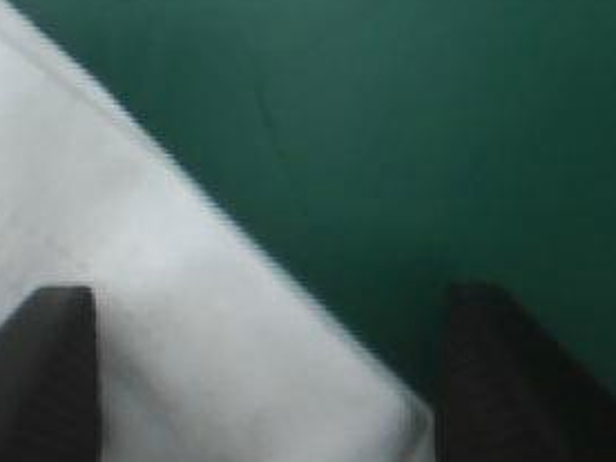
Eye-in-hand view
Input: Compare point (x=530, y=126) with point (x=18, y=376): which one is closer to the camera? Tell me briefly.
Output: Point (x=18, y=376).
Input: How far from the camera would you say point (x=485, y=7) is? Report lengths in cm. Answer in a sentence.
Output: That's 12.3 cm.
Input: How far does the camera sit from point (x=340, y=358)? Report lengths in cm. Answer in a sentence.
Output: That's 12.6 cm.
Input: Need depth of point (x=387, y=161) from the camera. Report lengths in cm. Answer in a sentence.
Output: Its depth is about 12.4 cm.
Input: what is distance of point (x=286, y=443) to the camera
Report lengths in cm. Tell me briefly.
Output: 12.7 cm from the camera.
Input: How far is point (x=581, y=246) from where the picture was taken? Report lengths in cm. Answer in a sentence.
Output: It's 13.1 cm away.
